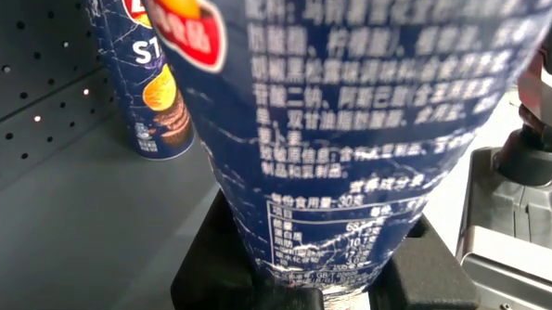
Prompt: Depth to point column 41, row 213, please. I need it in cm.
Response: approximately 25.9 cm

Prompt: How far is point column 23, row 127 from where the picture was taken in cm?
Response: approximately 27.3 cm

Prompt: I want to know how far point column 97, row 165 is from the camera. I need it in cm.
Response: approximately 30.2 cm

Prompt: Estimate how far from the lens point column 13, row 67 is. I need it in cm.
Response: approximately 25.0 cm

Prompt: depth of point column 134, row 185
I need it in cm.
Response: approximately 29.2 cm

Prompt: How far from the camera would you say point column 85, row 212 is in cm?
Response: approximately 26.6 cm

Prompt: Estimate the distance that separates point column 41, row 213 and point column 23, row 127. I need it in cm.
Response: approximately 7.9 cm

